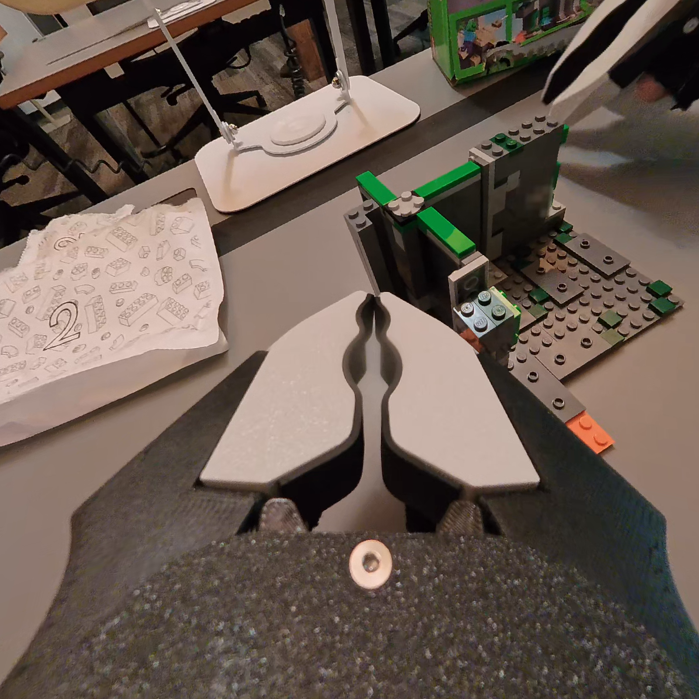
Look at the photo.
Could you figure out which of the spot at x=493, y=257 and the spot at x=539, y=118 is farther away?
the spot at x=493, y=257
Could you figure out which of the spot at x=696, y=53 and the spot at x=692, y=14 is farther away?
the spot at x=696, y=53
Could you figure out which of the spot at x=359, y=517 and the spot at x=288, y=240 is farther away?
the spot at x=288, y=240
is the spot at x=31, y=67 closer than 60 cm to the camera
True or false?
false
